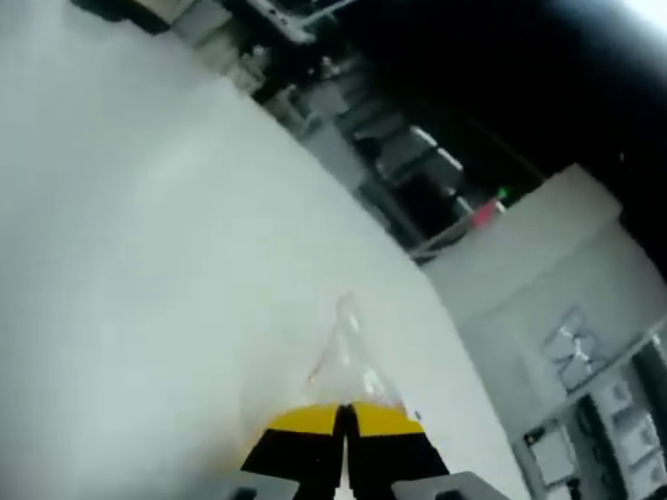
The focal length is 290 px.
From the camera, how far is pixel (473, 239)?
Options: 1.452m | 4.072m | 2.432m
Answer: 2.432m
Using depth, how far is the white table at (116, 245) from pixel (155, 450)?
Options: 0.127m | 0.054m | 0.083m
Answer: 0.083m
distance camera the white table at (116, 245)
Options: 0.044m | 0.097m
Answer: 0.097m
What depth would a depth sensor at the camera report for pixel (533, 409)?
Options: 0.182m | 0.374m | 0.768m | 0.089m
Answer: 0.768m
